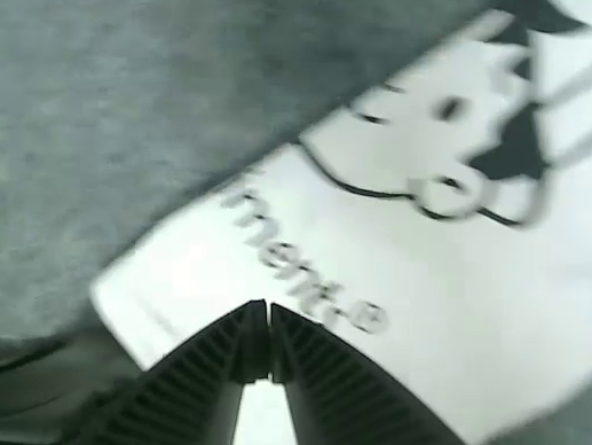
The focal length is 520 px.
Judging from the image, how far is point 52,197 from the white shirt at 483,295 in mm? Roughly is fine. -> About 181 millimeters.
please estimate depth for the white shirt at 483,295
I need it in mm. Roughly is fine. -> About 207 millimeters.
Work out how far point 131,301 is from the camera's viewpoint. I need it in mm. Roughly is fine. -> About 218 millimeters.
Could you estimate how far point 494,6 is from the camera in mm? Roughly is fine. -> About 190 millimeters.
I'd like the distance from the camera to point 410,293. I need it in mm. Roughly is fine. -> About 209 millimeters.
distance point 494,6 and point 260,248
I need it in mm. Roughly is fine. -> About 126 millimeters.
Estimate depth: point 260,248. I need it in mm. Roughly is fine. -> About 212 millimeters.
